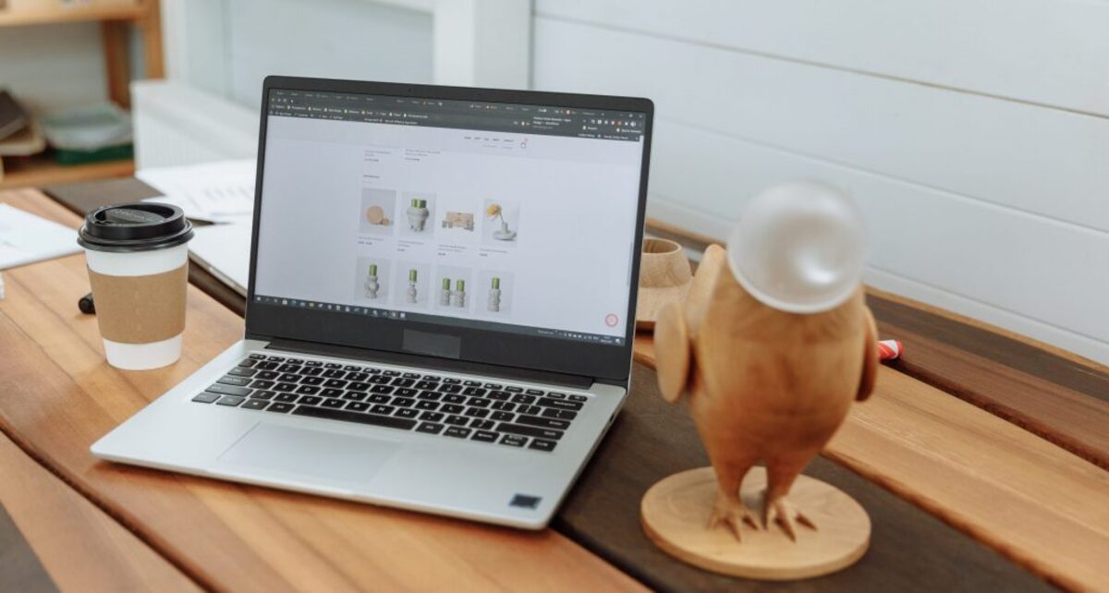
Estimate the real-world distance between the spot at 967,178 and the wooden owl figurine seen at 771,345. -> 65.7 cm
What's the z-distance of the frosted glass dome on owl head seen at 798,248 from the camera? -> 96.4 cm
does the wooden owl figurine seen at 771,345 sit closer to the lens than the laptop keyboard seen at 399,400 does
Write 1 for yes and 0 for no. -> 1
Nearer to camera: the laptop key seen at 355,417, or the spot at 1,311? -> the laptop key seen at 355,417
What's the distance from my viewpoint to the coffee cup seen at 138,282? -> 127.6 cm
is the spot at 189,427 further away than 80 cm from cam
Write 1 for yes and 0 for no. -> 1
